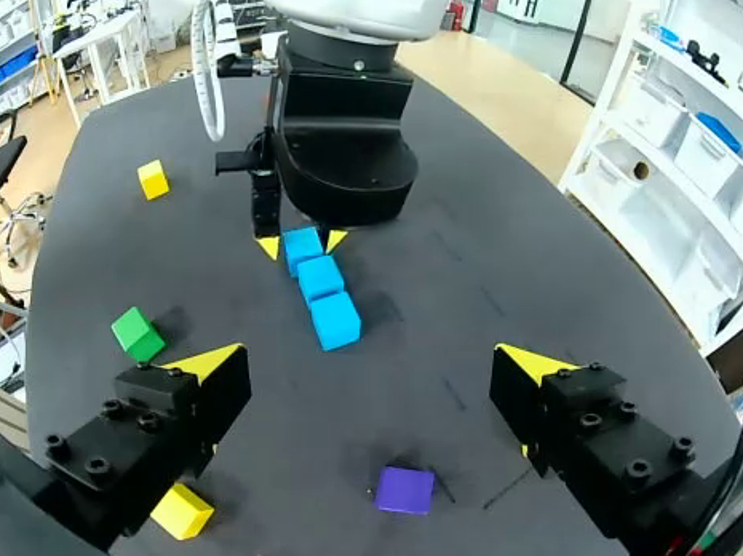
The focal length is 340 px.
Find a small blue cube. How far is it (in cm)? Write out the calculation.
Location: (334, 315)
Endpoints: (314, 328), (357, 313)
Apparent size = sqrt((357 - 314)^2 + (328 - 313)^2) = 46 px
Actual size: about 3.2 cm
Distance = focal length * actual size / apparent size = 340 * 3.2 / 46 = 23.7 cm
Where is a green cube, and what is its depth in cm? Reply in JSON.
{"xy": [136, 334], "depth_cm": 20.1}
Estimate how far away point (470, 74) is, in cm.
263.7
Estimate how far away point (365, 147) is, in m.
0.170
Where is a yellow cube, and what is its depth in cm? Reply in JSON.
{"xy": [150, 174], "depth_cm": 32.2}
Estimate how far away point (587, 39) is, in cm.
249.0
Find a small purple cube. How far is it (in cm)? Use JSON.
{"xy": [406, 489], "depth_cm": 15.8}
